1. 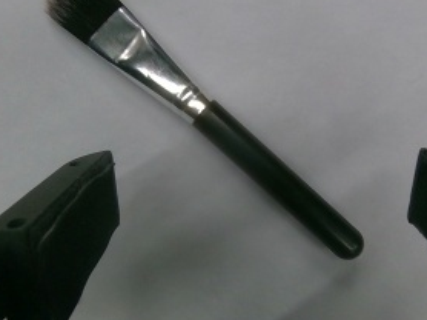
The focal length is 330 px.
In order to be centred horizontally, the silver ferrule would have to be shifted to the right.
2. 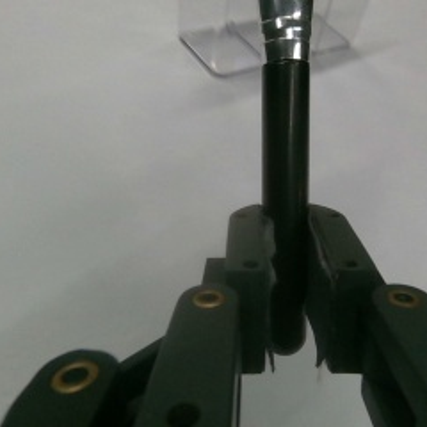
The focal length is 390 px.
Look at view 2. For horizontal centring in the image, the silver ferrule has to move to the left.
